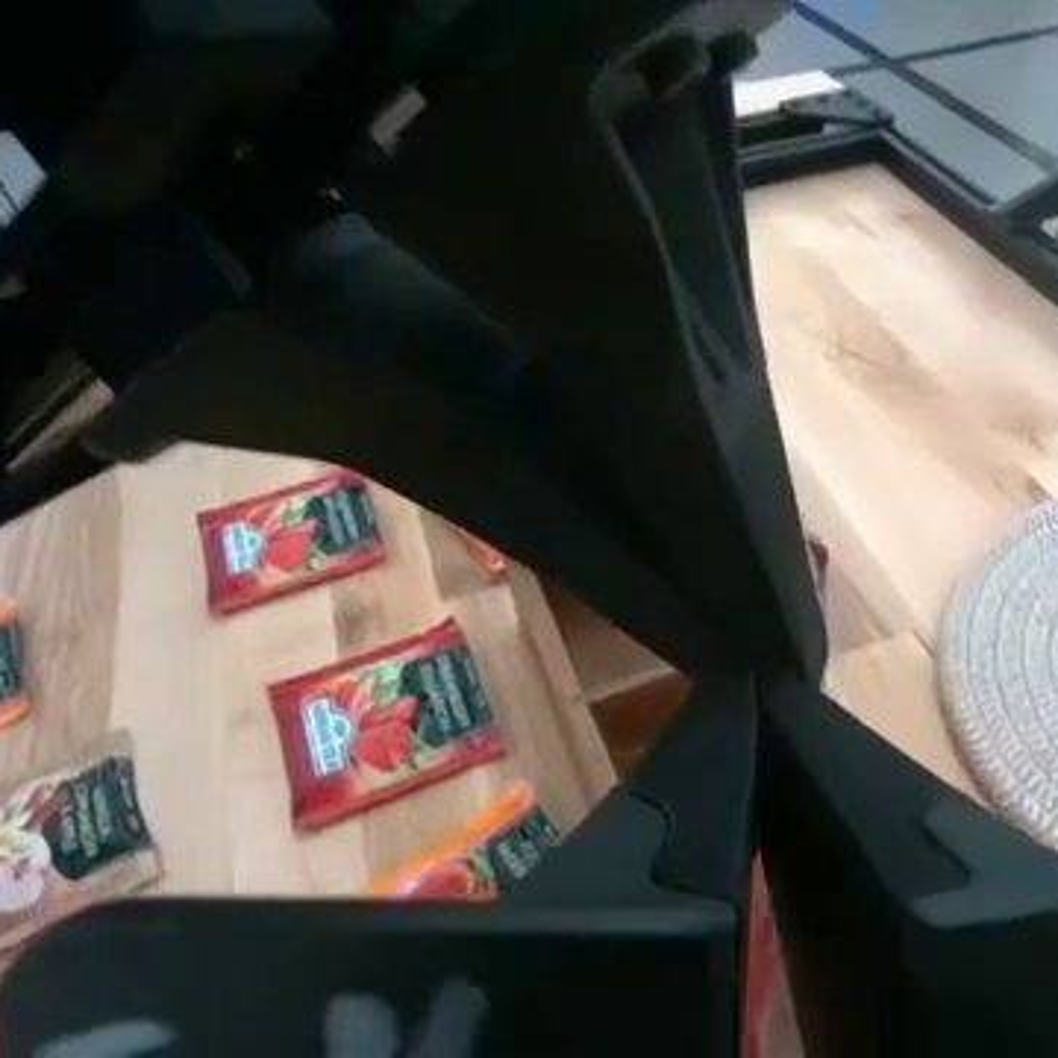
Q1. width of the red strawberry sachet near <383, 718>?
A1. 2.9 inches.

